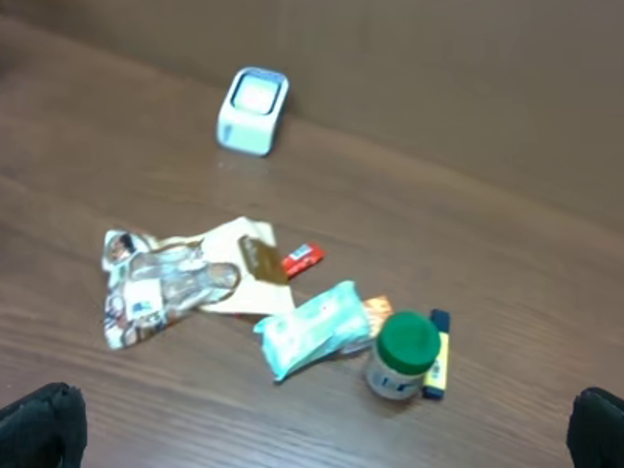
[request] Measure the width of the teal packet at [326, 327] from the image. (Unit: cm)
[reply] 6.3 centimeters
[request] How long is the teal packet at [326, 327], as best you can tell, in cm?
[reply] 12.7 centimeters
[request] Give me the range from the camera to the teal packet at [326, 327]. (Unit: cm)
[reply] 57.7 centimeters
